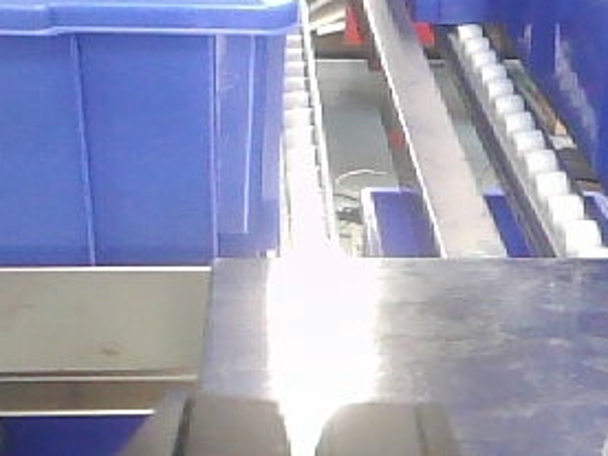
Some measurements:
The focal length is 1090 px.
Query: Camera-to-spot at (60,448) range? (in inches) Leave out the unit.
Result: 46.1
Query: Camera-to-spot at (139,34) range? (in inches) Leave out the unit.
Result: 20.2
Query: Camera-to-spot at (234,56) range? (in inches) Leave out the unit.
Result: 20.6
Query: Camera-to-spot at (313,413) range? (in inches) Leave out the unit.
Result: 16.9
